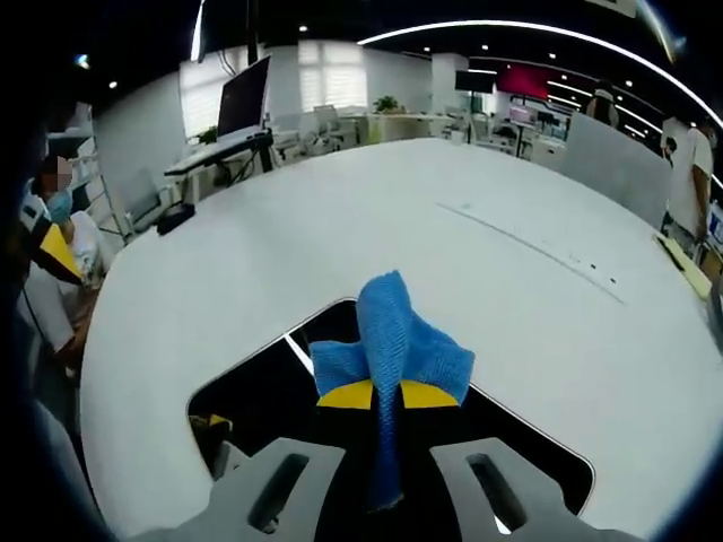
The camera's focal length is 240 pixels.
farther object (pixel 459,254 | pixel 372,119): pixel 372,119
pixel 497,125 camera distance: 3586mm
far object pixel 491,338 vs pixel 543,256: pixel 543,256
pixel 528,377 camera range: 125mm
pixel 404,390 depth: 92mm
pixel 404,390 / pixel 459,254 distance: 169mm
